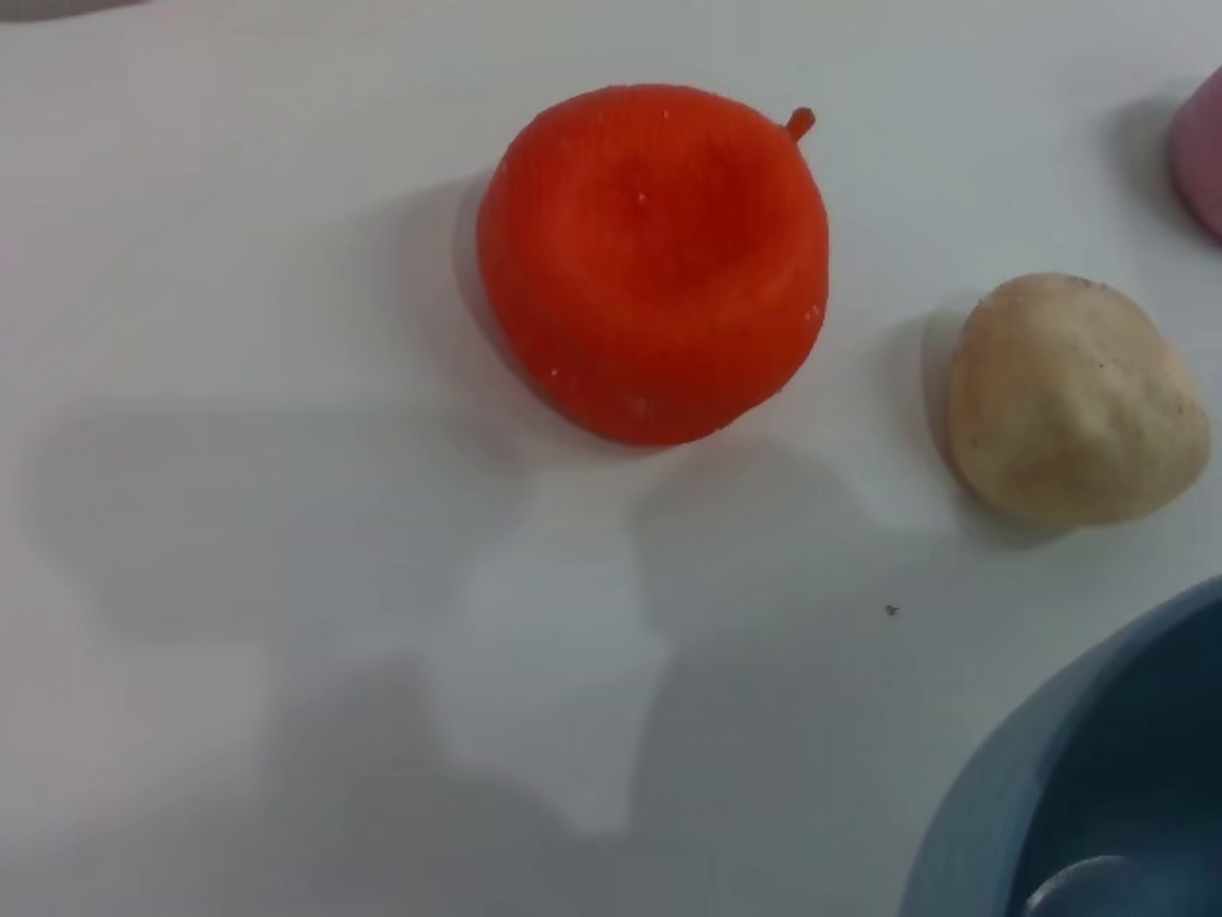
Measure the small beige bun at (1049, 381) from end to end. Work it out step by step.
Real size ~ 6.6 cm
Edge pixels: (1001, 284), (1120, 522)
Apparent size = sqrt((1120 - 1001)**2 + (522 - 284)**2) = 266 px
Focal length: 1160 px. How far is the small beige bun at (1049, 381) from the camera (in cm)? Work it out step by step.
Distance from the camera = focal length * real size / apparent size = 1160 * 6.6 / 266 = 28.8 cm
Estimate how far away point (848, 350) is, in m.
0.31
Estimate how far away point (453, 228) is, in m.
0.30
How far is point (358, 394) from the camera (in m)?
0.27
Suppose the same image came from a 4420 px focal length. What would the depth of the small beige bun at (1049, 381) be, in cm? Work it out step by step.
Distance from the camera = focal length * real size / apparent size = 4420 * 6.6 / 266 = 109.7 cm
